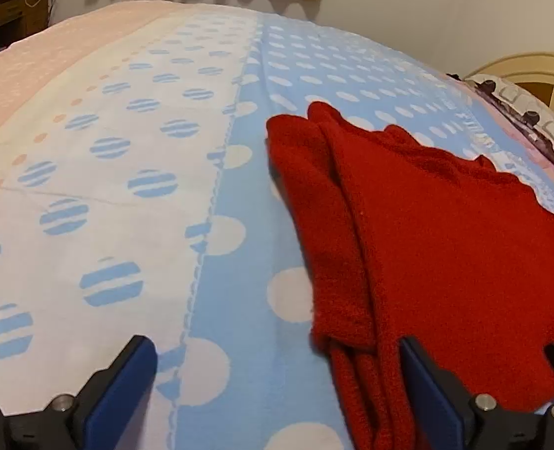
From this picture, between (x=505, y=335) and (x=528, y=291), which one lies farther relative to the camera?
(x=528, y=291)

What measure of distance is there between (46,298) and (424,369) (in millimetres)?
134

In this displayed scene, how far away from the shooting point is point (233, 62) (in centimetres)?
30.3

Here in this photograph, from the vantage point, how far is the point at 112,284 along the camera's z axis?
100 mm

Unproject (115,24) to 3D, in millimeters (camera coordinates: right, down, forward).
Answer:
(-287, -377, 409)

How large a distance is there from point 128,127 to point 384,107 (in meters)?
0.271

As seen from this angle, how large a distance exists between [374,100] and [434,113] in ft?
0.400

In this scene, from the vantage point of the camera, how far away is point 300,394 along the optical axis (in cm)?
8.7

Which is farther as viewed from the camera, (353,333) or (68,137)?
(68,137)

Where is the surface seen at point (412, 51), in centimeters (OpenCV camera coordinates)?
(81.1, -107.1, 149.4)

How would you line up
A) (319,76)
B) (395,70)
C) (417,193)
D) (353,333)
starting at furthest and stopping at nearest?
1. (395,70)
2. (319,76)
3. (417,193)
4. (353,333)

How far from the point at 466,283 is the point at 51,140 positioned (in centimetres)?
25.4

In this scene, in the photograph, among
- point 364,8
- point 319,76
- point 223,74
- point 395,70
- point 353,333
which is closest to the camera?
point 353,333

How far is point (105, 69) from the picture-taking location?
24.2cm

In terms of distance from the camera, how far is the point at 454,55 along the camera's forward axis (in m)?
1.380

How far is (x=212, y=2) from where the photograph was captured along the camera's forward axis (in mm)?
1256

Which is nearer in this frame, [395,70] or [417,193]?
[417,193]

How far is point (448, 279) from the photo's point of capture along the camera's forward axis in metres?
0.125

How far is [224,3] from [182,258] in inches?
65.87

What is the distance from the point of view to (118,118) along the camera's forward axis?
7.16 inches

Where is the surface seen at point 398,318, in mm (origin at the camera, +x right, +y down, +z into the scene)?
(46, 34, 103)

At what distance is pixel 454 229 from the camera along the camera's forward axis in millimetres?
158
